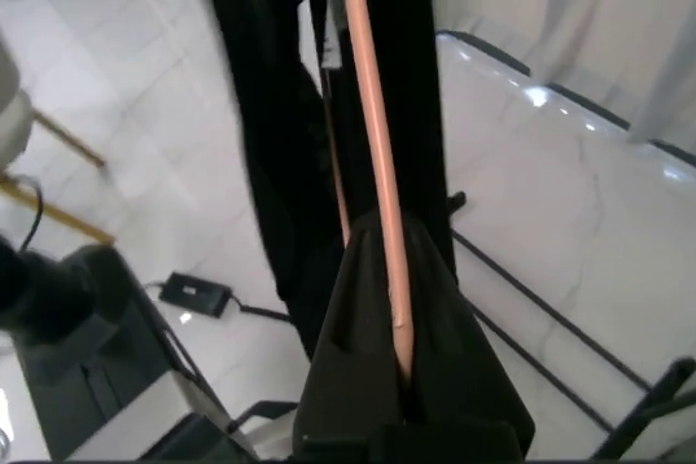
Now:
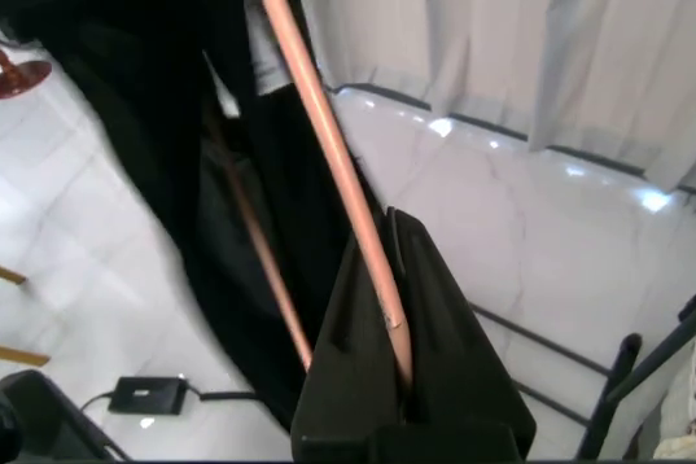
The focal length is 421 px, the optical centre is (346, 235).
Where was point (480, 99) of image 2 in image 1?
[587, 74]
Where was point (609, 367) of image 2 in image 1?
[652, 384]
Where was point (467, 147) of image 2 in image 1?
[559, 123]
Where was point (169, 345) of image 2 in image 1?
[221, 254]
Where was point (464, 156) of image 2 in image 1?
[553, 132]
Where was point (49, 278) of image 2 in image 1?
[125, 167]
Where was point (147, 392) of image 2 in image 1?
[194, 291]
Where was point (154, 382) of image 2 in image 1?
[203, 285]
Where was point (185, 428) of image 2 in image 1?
[222, 332]
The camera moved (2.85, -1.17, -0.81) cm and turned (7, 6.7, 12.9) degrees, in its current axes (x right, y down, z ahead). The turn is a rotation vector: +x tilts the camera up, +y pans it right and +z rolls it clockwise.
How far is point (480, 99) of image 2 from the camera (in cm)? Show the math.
Match in image 1: (587, 74)
Lens distortion: small
With the camera's turn undone = (587, 74) rotated by (-7, -6.7, -12.9) degrees = (485, 98)
Shift in x = 485 - 480 = 5 px, too small to triangulate
Estimated depth ≈ 158.2 cm
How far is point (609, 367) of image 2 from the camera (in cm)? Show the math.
Match in image 1: (652, 384)
Lens distortion: too large to triangulate
Estimated depth ≈ 104.6 cm
